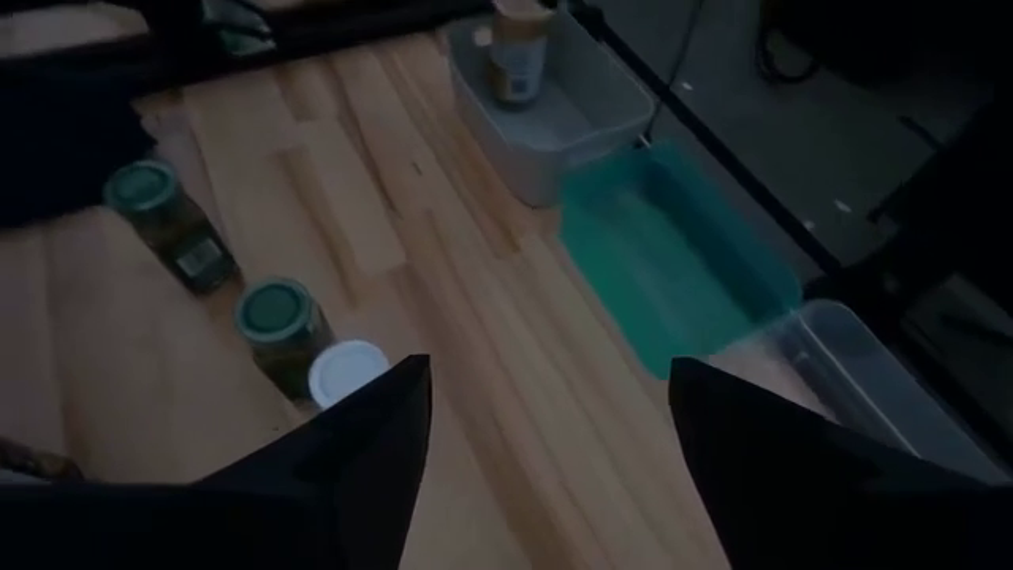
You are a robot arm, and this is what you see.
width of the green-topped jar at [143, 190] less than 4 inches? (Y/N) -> Y
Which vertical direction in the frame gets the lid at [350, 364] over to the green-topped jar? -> up
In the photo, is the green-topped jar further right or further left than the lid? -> left
